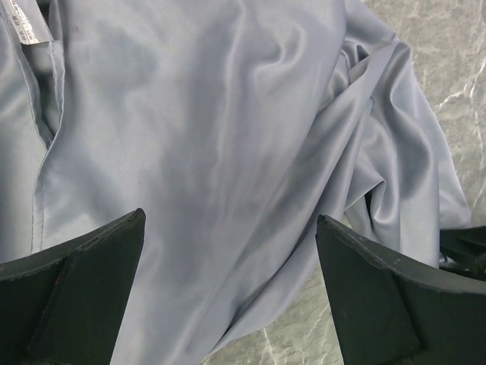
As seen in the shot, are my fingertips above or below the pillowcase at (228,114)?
below
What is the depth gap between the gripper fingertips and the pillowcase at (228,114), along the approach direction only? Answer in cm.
11.1 cm
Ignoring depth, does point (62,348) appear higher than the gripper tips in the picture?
no
